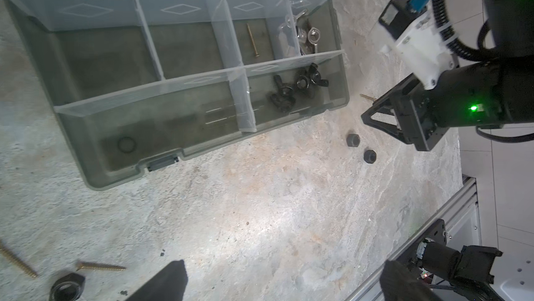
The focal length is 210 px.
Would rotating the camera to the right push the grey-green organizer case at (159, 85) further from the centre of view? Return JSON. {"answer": "yes"}
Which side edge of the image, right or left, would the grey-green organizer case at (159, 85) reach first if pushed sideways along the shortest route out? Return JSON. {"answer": "left"}
